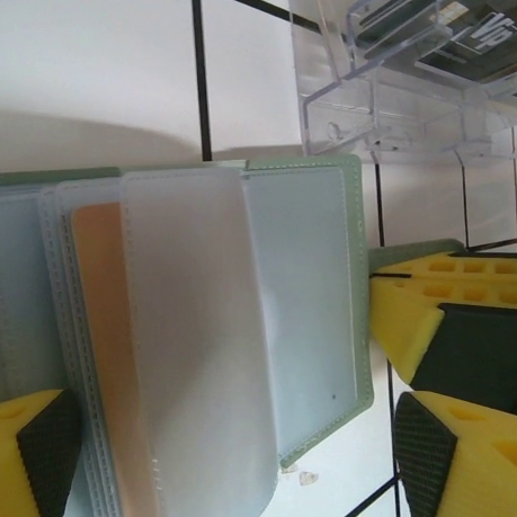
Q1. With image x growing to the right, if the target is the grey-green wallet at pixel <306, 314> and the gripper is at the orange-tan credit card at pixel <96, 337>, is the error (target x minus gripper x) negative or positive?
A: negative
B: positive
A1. B

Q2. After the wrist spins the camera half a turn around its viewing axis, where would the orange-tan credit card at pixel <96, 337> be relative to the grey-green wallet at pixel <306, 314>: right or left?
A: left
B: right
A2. B

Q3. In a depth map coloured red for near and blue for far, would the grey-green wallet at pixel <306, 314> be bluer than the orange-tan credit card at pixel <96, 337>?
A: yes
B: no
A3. A

